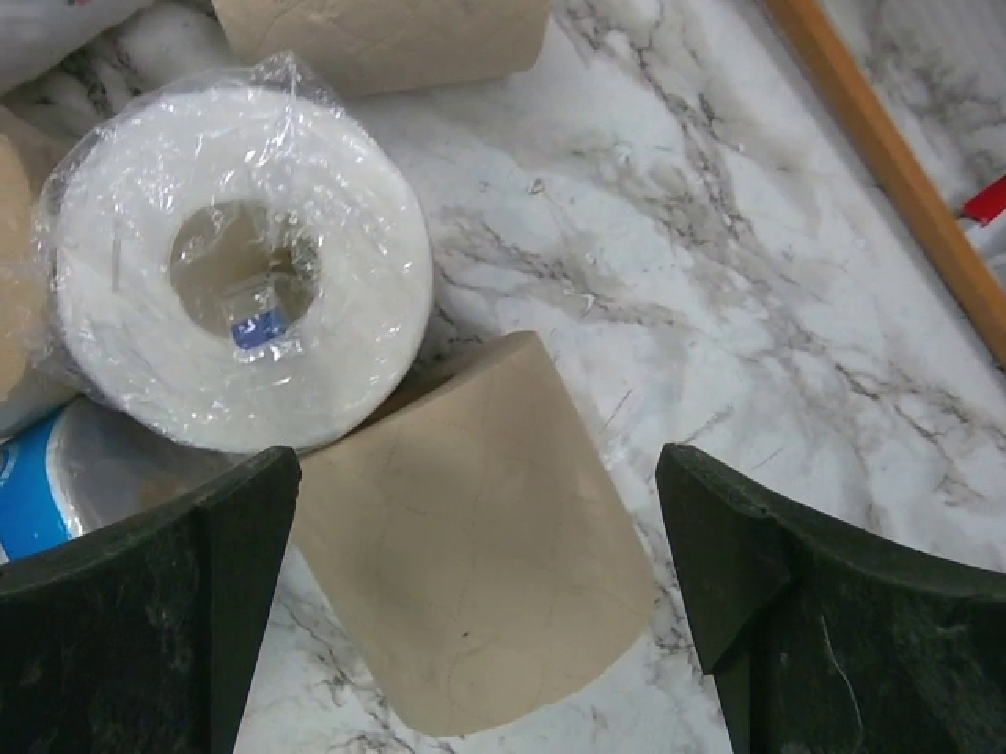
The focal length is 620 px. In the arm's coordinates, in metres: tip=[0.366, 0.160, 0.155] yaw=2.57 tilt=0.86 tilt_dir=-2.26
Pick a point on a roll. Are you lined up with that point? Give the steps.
Roll: pixel (393, 46)
Spot straight below the gripper: (464, 438)
Error right in the picture ~ -0.021 m
Error up in the picture ~ 0.130 m
Picture right, in the arm's axes = (cos(yaw), sin(yaw)) = (cos(2.57), sin(2.57)) = (-0.841, 0.541)
Picture up, in the arm's axes = (-sin(yaw), cos(yaw)) = (-0.541, -0.841)
Move = error right * picture right + error up * picture up = -0.021 * (-0.841, 0.541) + 0.130 * (-0.541, -0.841) = (-0.053, -0.121) m
New position = tip + move = (0.366, 0.160) + (-0.053, -0.121) = (0.313, 0.039) m
Length of the move = sqrt((-0.053)**2 + (-0.121)**2) = 0.132 m
Lined up (within 0.02 m)? 0.132 >= 0.02, so no
